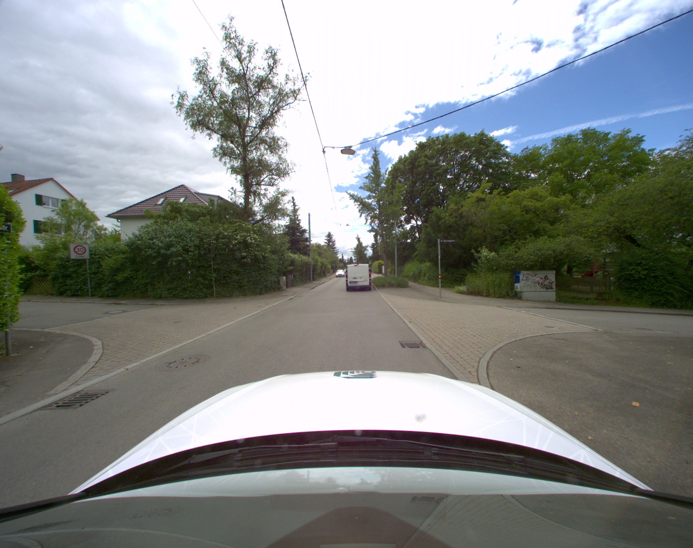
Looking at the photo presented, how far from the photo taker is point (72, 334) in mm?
6932

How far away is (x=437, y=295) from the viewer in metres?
15.4

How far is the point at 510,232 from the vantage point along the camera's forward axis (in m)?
21.8

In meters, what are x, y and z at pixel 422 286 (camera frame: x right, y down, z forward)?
(5.61, 1.10, 20.42)

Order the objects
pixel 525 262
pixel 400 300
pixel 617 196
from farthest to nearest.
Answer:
pixel 617 196 → pixel 525 262 → pixel 400 300

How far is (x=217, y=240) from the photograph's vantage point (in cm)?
1514

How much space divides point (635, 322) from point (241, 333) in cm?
1305

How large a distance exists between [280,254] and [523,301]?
1651 centimetres

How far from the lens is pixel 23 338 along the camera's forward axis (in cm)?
638

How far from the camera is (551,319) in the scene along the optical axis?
9002mm

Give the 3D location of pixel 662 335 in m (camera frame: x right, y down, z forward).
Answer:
(8.05, 1.60, 6.71)

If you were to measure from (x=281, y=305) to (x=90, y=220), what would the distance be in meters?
24.9

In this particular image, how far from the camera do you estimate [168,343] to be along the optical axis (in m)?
6.02

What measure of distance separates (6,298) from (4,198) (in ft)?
6.07

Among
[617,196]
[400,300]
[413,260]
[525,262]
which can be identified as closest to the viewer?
[400,300]

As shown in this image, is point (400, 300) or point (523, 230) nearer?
point (400, 300)

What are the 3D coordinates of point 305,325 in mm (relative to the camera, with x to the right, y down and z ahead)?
(-1311, 1499, 7407)

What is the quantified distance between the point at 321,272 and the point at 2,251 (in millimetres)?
41773

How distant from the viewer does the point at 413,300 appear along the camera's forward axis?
13.5 meters

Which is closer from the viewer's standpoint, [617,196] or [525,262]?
[525,262]

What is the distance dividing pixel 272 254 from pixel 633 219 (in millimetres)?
22515

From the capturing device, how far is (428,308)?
417 inches
